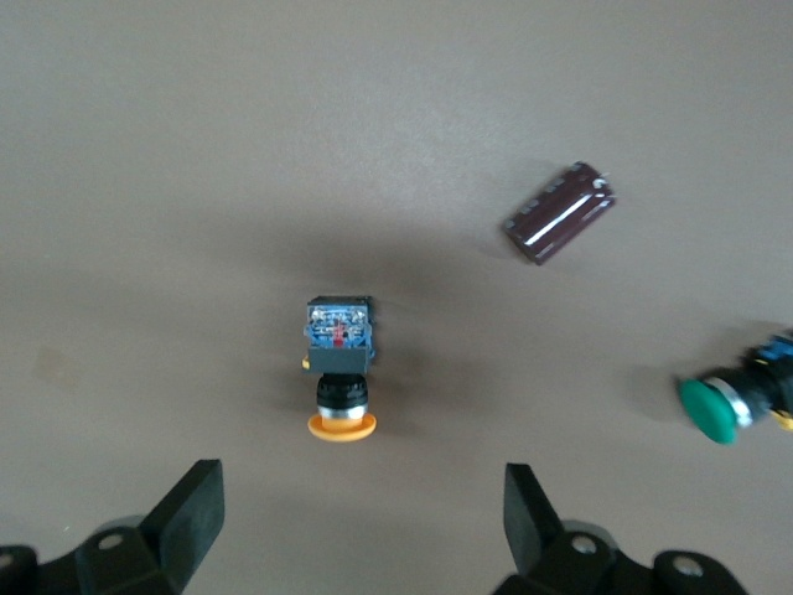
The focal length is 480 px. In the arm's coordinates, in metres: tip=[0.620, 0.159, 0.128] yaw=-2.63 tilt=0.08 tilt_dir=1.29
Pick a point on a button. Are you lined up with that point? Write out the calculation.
Button: pixel (337, 361)
Where the gripper would land: (391, 360)
Offset right in the picture ≈ -0.027 m
Offset up in the picture ≈ 0.008 m
Picture right, in the arm's axes = (cos(yaw), sin(yaw)) = (cos(-2.63), sin(-2.63)) = (-0.872, -0.490)
Picture up, in the arm's axes = (-sin(yaw), cos(yaw)) = (0.490, -0.872)
Move = offset right * picture right + offset up * picture up = -0.027 * (-0.872, -0.490) + 0.008 * (0.490, -0.872) = (0.027, 0.006) m
Goal = tip + move = (0.620, 0.159) + (0.027, 0.006) = (0.647, 0.165) m
Distance to move = sqrt(0.027^2 + 0.006^2) = 0.028 m
Lined up (within 0.02 m)? 0.028 >= 0.02, so no
